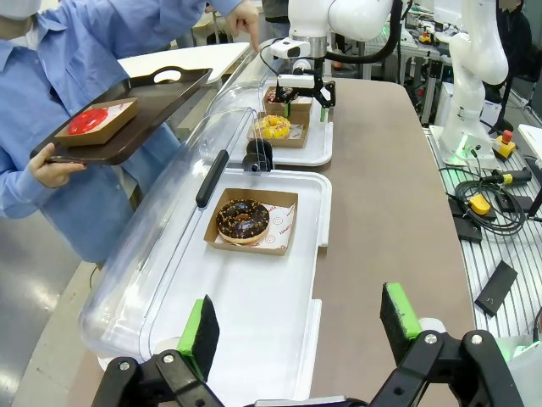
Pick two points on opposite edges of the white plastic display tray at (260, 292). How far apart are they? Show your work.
True size: about 23.4 cm
Edges: (164, 276), (311, 294)
Size in the image = sqrt((311 - 164)^2 + (294 - 276)^2) = 148 px
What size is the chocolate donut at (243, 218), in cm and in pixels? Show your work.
True size: about 9.3 cm
Edges: (217, 221), (268, 221)
Size in the image = 268 - 217 = 51 px
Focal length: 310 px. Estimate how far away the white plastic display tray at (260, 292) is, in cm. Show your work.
Distance from the camera = focal length * true size / size in the image = 310 * 23.4 / 148 = 49.0 cm
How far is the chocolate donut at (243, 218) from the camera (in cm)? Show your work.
Distance from the camera = focal length * true size / size in the image = 310 * 9.3 / 51 = 56.5 cm
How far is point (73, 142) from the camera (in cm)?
41.7
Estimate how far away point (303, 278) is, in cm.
47.4
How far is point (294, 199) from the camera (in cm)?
57.8
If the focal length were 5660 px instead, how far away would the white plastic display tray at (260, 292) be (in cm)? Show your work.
Distance from the camera = focal length * true size / size in the image = 5660 * 23.4 / 148 = 894.9 cm
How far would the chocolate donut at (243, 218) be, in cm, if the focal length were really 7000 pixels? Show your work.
Distance from the camera = focal length * true size / size in the image = 7000 * 9.3 / 51 = 1276.5 cm
